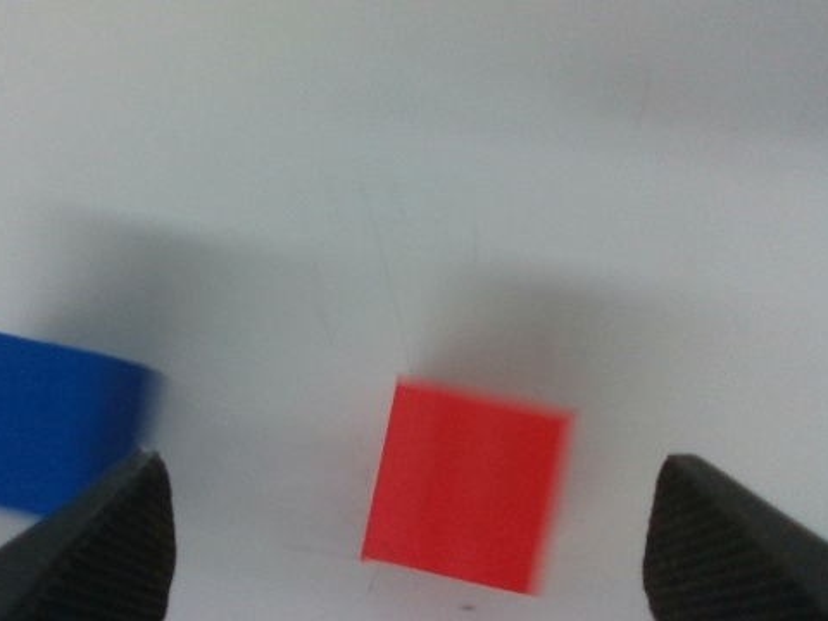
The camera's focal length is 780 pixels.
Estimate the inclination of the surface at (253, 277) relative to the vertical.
90°.
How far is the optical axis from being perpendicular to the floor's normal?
83°.
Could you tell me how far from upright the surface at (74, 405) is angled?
72°.
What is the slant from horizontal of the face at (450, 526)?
1°.
